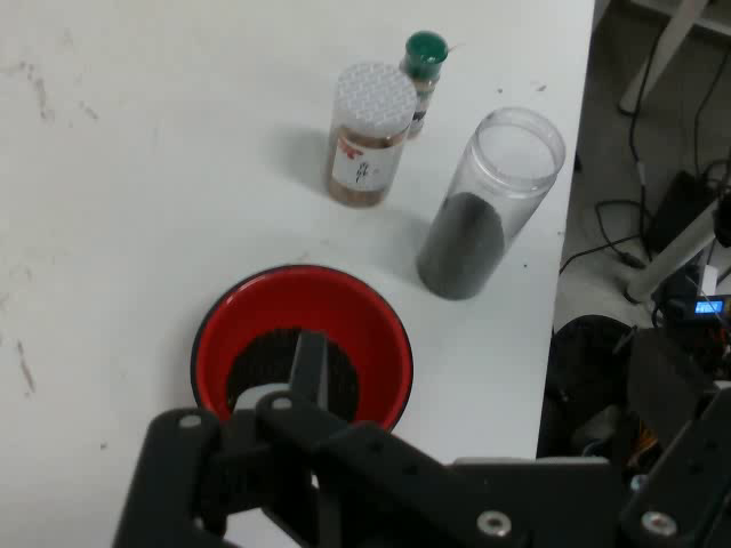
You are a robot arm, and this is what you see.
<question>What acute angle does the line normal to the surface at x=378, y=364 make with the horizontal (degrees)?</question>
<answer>Approx. 24°</answer>
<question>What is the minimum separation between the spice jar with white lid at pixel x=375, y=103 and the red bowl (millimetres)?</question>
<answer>Approx. 96 millimeters</answer>
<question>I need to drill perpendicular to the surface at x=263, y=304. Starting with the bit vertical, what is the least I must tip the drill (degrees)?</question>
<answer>Approx. 71°</answer>
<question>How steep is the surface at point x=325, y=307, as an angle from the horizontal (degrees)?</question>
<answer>Approx. 66°</answer>
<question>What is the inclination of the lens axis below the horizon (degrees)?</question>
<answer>Approx. 61°</answer>
